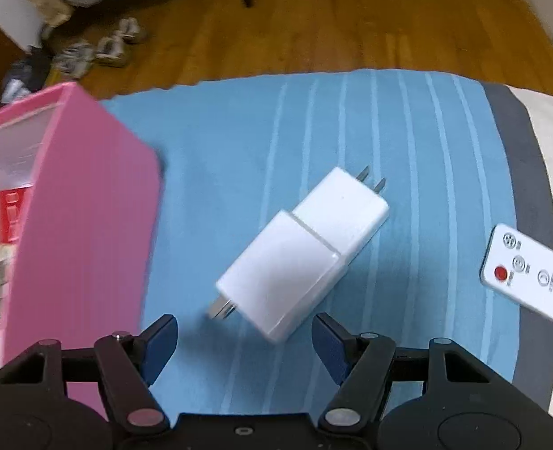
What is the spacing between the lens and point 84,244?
157 millimetres

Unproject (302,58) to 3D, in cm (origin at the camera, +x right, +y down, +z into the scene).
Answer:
(7.8, -45.1, 82.9)

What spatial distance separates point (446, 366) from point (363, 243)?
10.0 cm

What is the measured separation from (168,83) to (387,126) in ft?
2.906

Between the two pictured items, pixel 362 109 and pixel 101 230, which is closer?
pixel 101 230

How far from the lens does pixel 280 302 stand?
6.44 inches

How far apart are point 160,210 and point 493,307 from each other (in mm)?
225

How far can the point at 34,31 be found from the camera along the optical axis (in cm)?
106.0

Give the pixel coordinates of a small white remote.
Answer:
[537,278]

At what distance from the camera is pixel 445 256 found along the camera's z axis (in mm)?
167

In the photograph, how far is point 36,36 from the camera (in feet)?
3.542

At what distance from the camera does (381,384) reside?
6.8 centimetres

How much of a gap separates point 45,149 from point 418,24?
1020 millimetres

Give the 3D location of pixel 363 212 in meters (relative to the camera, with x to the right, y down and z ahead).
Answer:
(0.045, -0.007, 0.170)

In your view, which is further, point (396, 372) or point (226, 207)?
point (226, 207)

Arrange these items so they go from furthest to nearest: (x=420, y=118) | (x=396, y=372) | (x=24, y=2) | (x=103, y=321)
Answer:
1. (x=24, y=2)
2. (x=420, y=118)
3. (x=103, y=321)
4. (x=396, y=372)

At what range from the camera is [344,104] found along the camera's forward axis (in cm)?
22.6

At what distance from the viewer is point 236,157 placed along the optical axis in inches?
9.08
